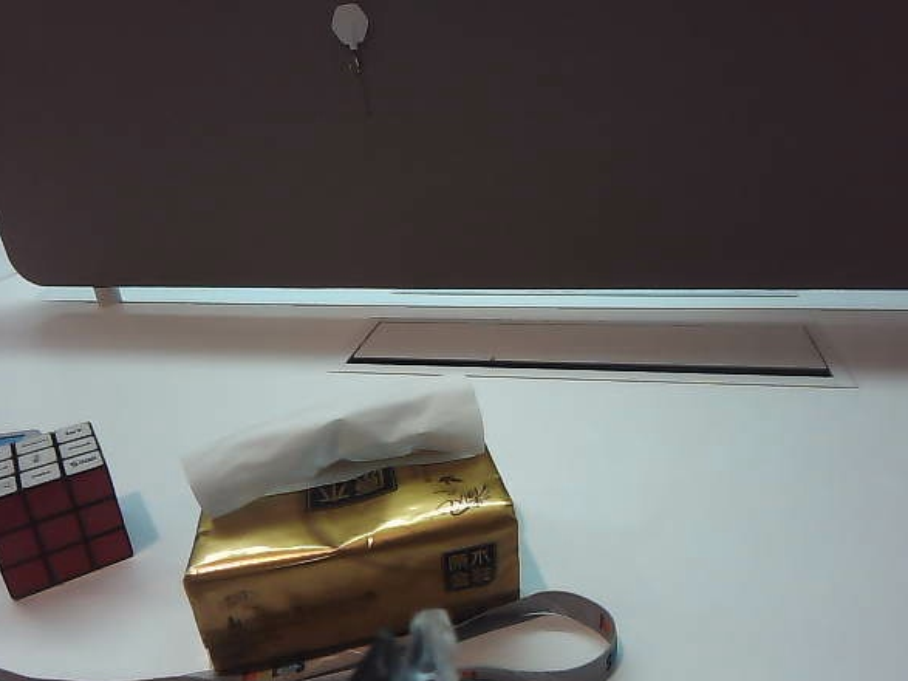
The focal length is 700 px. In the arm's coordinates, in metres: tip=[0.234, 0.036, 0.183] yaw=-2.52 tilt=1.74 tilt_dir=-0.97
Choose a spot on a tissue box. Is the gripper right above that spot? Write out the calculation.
Tissue box: pixel (296, 576)
Going straight down, the gripper lands: below the image
Offset right in the image ≈ -0.071 m
Offset up in the image ≈ 0.154 m
Image right, in the arm's axes = (cos(yaw), sin(yaw)) = (cos(-2.52), sin(-2.52)) = (-0.813, -0.582)
Image up, in the arm's axes = (-sin(yaw), cos(yaw)) = (0.582, -0.813)
Move = offset right × image right + offset up × image up = -0.071 × (-0.813, -0.582) + 0.154 × (0.582, -0.813) = (0.147, -0.084) m
Target = tip + move = (0.234, 0.036) + (0.147, -0.084) = (0.381, -0.048) m
Distance to move = √(0.147² + (-0.084)²) = 0.169 m
Lined up (within 0.02 m)? 0.169 ≥ 0.02, so no
